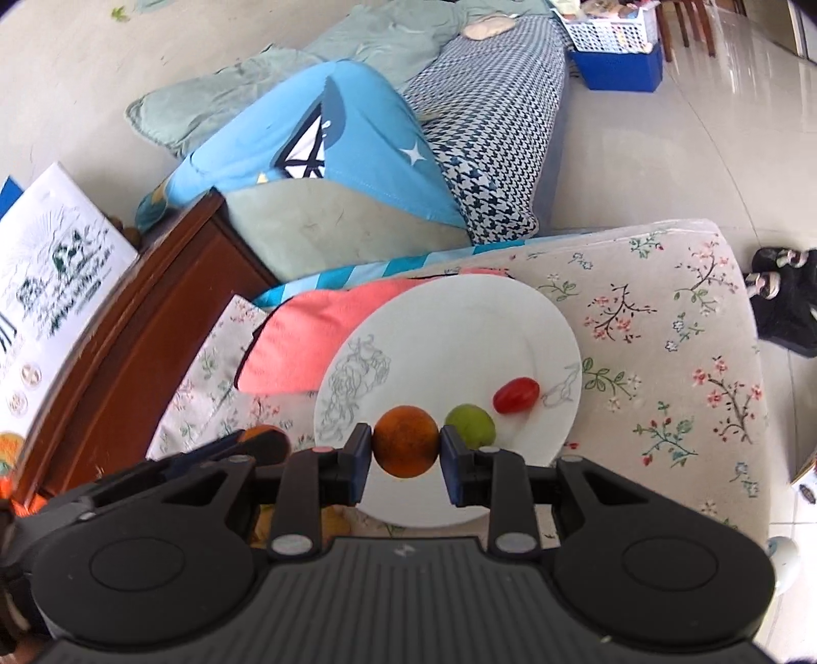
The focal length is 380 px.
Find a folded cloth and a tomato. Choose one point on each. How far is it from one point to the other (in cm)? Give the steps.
Folded cloth: pixel (312, 337), depth: about 36.5 cm
Tomato: pixel (516, 395), depth: about 22.8 cm
Gap in the image plane: about 16.3 cm
Depth gap = 36.5 - 22.8 = 13.7 cm
Distance = sqrt(gap in the image plane^2 + depth gap^2) = sqrt(16.3^2 + 13.7^2) = 21.3 cm
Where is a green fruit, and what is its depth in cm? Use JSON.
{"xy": [473, 425], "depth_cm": 22.0}
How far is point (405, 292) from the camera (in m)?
0.34
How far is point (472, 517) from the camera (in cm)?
20.1
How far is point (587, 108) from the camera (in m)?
1.15
